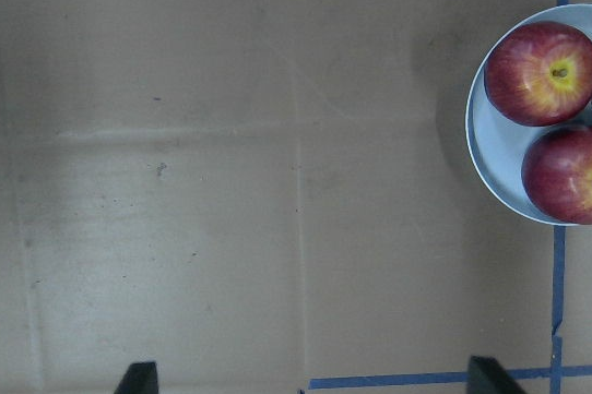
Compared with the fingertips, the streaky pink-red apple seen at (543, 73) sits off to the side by 18.1 cm right.
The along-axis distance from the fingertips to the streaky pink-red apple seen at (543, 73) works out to 21.9 cm.
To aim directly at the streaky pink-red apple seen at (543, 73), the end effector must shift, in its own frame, up.
